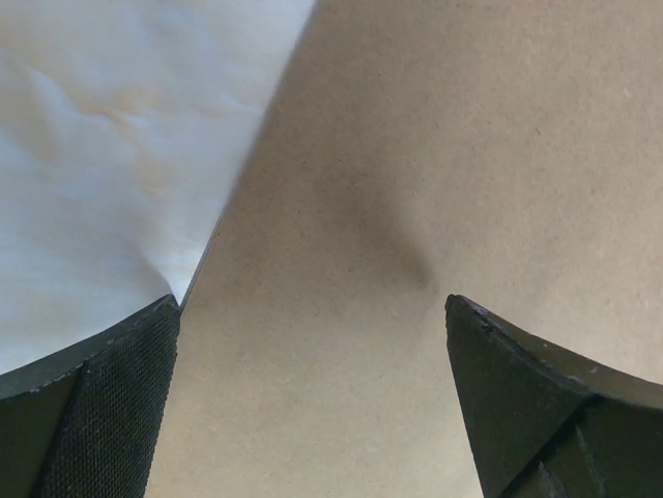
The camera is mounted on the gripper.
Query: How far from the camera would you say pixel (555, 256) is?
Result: Pixel (555, 256) sits about 18.8 centimeters away.
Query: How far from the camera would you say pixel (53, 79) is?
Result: Pixel (53, 79) sits about 10.6 centimeters away.
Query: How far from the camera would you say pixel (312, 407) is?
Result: Pixel (312, 407) sits about 17.2 centimeters away.
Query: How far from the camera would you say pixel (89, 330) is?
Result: Pixel (89, 330) sits about 13.8 centimeters away.
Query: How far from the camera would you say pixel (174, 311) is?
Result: Pixel (174, 311) sits about 13.7 centimeters away.
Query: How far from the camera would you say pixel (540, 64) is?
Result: Pixel (540, 64) sits about 15.2 centimeters away.
